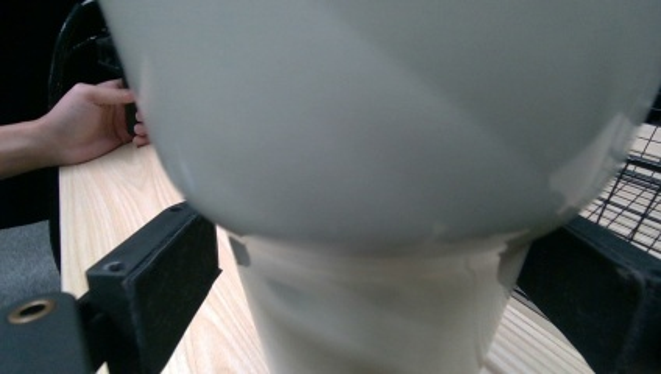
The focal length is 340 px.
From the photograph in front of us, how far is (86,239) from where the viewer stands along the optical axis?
271mm

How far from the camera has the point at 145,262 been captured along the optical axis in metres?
0.063

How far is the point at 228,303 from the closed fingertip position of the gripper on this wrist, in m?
0.141

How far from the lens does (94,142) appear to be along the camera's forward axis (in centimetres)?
38.7

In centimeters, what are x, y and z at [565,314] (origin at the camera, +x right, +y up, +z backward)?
(5.1, -2.8, -7.4)

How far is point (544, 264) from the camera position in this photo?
79mm

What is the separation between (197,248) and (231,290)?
6.10 inches

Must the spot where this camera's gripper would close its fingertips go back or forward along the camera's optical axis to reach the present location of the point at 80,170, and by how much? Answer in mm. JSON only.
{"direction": "forward", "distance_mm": 262}

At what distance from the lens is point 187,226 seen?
7.6 centimetres

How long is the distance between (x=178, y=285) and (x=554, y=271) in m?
0.083

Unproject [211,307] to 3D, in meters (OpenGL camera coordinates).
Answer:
(-0.074, -0.076, -0.210)

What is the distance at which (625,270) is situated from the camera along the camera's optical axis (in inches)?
2.37

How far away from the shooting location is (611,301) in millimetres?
63

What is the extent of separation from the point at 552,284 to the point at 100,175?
413 mm

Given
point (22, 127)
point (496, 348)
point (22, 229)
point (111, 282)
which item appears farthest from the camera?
point (22, 229)

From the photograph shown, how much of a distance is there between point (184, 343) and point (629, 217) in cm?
32.6

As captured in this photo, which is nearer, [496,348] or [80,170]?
[496,348]

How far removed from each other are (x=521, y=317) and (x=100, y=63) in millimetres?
435

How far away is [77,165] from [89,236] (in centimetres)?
15.8

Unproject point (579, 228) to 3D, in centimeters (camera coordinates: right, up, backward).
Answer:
(5.5, -0.9, -7.4)

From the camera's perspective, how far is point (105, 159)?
15.46 inches

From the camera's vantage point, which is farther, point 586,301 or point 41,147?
point 41,147

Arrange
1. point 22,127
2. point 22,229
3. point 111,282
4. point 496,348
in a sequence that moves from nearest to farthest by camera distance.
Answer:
point 111,282 < point 496,348 < point 22,127 < point 22,229

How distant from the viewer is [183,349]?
188mm

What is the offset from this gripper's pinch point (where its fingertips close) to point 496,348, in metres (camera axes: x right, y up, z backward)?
(0.080, -0.080, -0.068)

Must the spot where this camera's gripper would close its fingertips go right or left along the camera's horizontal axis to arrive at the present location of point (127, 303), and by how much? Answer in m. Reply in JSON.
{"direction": "left", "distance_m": 0.044}

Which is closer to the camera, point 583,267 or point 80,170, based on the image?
point 583,267
